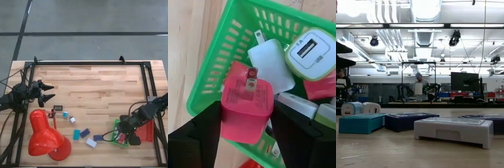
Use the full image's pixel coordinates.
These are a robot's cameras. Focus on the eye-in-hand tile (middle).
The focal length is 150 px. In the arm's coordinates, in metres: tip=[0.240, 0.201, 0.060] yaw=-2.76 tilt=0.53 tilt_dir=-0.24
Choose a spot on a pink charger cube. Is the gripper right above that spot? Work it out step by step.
Pink charger cube: at (246, 105)
Spot straight below the gripper: (249, 108)
Error right in the image ~ 0.004 m
Error up in the image ~ 0.006 m
Image right, in the arm's axes = (cos(yaw), sin(yaw)) = (cos(-2.76), sin(-2.76)) = (-0.928, -0.372)
Image up, in the arm's axes = (-sin(yaw), cos(yaw)) = (0.372, -0.928)
Move = error right * image right + error up * image up = 0.004 * (-0.928, -0.372) + 0.006 * (0.372, -0.928) = (-0.001, -0.007) m
New position = tip + move = (0.240, 0.201) + (-0.001, -0.007) = (0.239, 0.194) m
Length of the move = sqrt((-0.001)**2 + (-0.007)**2) = 0.007 m
Lined up (within 0.02 m)? 0.007 < 0.02, so yes
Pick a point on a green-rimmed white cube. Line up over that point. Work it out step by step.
Green-rimmed white cube: at (315, 49)
Spot straight below the gripper: (249, 108)
Error right in the image ~ 0.041 m
Error up in the image ~ 0.043 m
Image right, in the arm's axes = (cos(yaw), sin(yaw)) = (cos(-2.76), sin(-2.76)) = (-0.928, -0.372)
Image up, in the arm's axes = (-sin(yaw), cos(yaw)) = (0.372, -0.928)
Move = error right * image right + error up * image up = 0.041 * (-0.928, -0.372) + 0.043 * (0.372, -0.928) = (-0.022, -0.055) m
New position = tip + move = (0.240, 0.201) + (-0.022, -0.055) = (0.218, 0.146) m
Length of the move = sqrt((-0.022)**2 + (-0.055)**2) = 0.059 m
Lined up already (within 0.02 m)? 0.059 >= 0.02, so no
